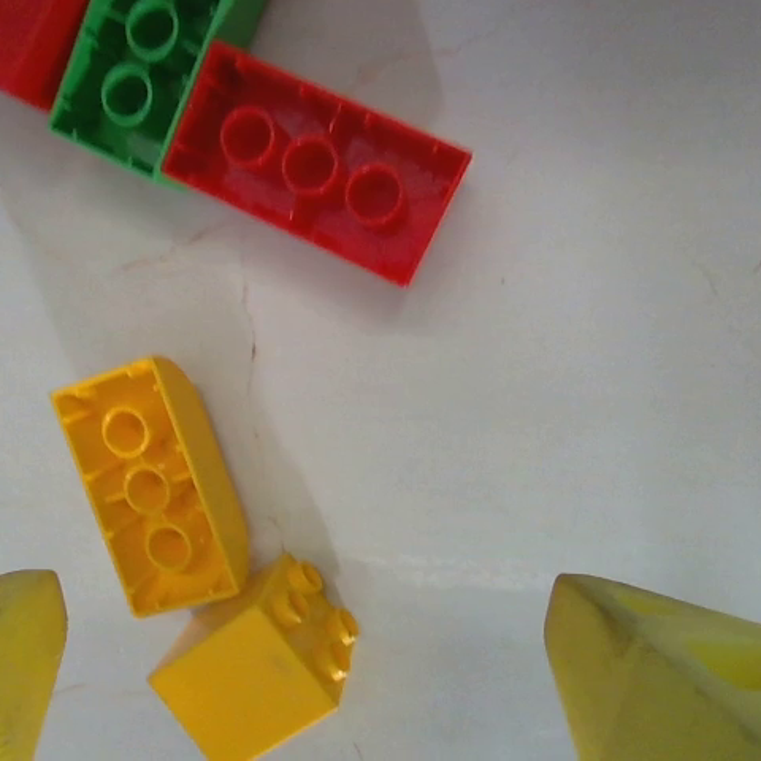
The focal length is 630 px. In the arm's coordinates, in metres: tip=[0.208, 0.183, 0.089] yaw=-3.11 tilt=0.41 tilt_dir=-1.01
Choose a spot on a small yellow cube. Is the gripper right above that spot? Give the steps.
Small yellow cube: at (254, 658)
Where the gripper would land: (366, 473)
Gap right in the picture ≈ -0.023 m
Gap up in the picture ≈ -0.038 m
Picture right, in the arm's axes = (cos(yaw), sin(yaw)) = (cos(-3.11), sin(-3.11)) = (-1.000, -0.032)
Picture up, in the arm's axes = (-sin(yaw), cos(yaw)) = (0.032, -1.000)
Move = gap right * picture right + gap up * picture up = -0.023 * (-1.000, -0.032) + (-0.038) * (0.032, -1.000) = (0.022, 0.039) m
Target = tip + move = (0.208, 0.183) + (0.022, 0.039) = (0.230, 0.222) m
Distance to move = sqrt(0.022^2 + 0.039^2) = 0.045 m
Lined up (within 0.02 m)? 0.045 >= 0.02, so no
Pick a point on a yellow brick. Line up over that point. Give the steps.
Yellow brick: at (151, 482)
Where the gripper would land: (366, 473)
Gap right in the picture ≈ -0.054 m
Gap up in the picture ≈ -0.001 m
Picture right, in the arm's axes = (cos(yaw), sin(yaw)) = (cos(-3.11), sin(-3.11)) = (-1.000, -0.032)
Picture up, in the arm's axes = (-sin(yaw), cos(yaw)) = (0.032, -1.000)
Move = gap right * picture right + gap up * picture up = -0.054 * (-1.000, -0.032) + (-0.001) * (0.032, -1.000) = (0.054, 0.003) m
Target = tip + move = (0.208, 0.183) + (0.054, 0.003) = (0.262, 0.186) m
Distance to move = sqrt(0.054^2 + 0.003^2) = 0.054 m
Lined up before moving (within 0.02 m)? 0.054 >= 0.02, so no
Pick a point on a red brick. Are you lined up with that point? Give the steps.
Red brick: at (316, 165)
Where the gripper would land: (366, 473)
Gap right in the picture ≈ -0.011 m
Gap up in the picture ≈ 0.076 m
Picture right, in the arm's axes = (cos(yaw), sin(yaw)) = (cos(-3.11), sin(-3.11)) = (-1.000, -0.032)
Picture up, in the arm's axes = (-sin(yaw), cos(yaw)) = (0.032, -1.000)
Move = gap right * picture right + gap up * picture up = -0.011 * (-1.000, -0.032) + 0.076 * (0.032, -1.000) = (0.013, -0.076) m
Target = tip + move = (0.208, 0.183) + (0.013, -0.076) = (0.221, 0.107) m
Distance to move = sqrt(0.013^2 + (-0.076)^2) = 0.077 m
Lined up (within 0.02 m)? 0.077 >= 0.02, so no
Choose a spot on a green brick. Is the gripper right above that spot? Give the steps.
Green brick: at (141, 72)
Where the gripper would land: (366, 473)
Gap right in the picture ≈ -0.051 m
Gap up in the picture ≈ 0.099 m
Picture right, in the arm's axes = (cos(yaw), sin(yaw)) = (cos(-3.11), sin(-3.11)) = (-1.000, -0.032)
Picture up, in the arm's axes = (-sin(yaw), cos(yaw)) = (0.032, -1.000)
Move = gap right * picture right + gap up * picture up = -0.051 * (-1.000, -0.032) + 0.099 * (0.032, -1.000) = (0.054, -0.097) m
Target = tip + move = (0.208, 0.183) + (0.054, -0.097) = (0.262, 0.086) m
Distance to move = sqrt(0.054^2 + (-0.097)^2) = 0.111 m
Lined up (within 0.02 m)? 0.111 >= 0.02, so no
